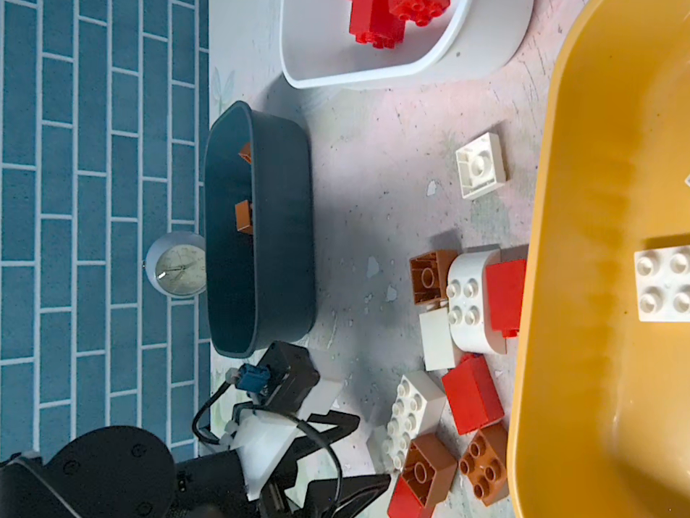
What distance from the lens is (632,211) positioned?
0.217 meters

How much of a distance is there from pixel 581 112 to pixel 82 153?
80.0 centimetres

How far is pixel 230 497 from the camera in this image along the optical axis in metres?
0.321

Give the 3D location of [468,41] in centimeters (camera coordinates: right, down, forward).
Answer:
(7.0, -11.3, 26.1)

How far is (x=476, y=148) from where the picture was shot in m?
0.310

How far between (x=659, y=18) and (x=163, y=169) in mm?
819

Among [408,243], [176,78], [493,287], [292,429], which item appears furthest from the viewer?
[176,78]

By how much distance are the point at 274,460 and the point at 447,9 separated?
1.022ft

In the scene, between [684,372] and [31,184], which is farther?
[31,184]

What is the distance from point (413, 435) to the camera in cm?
35.5

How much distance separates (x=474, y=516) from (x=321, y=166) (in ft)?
1.112

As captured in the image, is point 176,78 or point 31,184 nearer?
point 31,184

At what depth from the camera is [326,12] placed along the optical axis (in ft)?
1.433

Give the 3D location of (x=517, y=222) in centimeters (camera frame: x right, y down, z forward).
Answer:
(10.9, -2.1, 29.0)

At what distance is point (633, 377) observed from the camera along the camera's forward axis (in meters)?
0.222

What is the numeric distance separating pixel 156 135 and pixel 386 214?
58.8 cm

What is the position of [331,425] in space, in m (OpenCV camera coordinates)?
(-0.005, 0.125, 0.407)

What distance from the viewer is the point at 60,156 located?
82.3 centimetres

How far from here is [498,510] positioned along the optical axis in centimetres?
30.8

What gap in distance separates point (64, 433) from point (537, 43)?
2.722 feet

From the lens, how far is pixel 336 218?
1.618ft

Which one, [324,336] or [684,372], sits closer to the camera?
[684,372]

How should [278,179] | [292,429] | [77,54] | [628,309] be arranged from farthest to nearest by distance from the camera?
[77,54] > [278,179] > [292,429] > [628,309]
